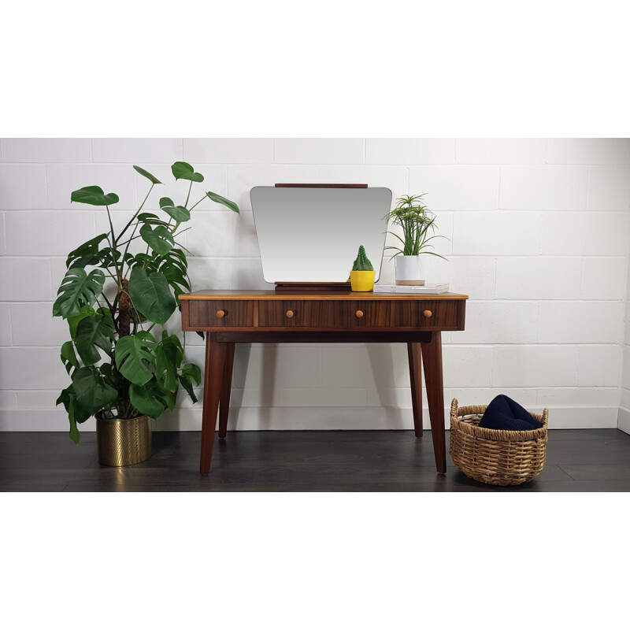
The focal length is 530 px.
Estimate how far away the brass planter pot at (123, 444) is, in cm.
231.1
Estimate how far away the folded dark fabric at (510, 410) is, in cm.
215.6
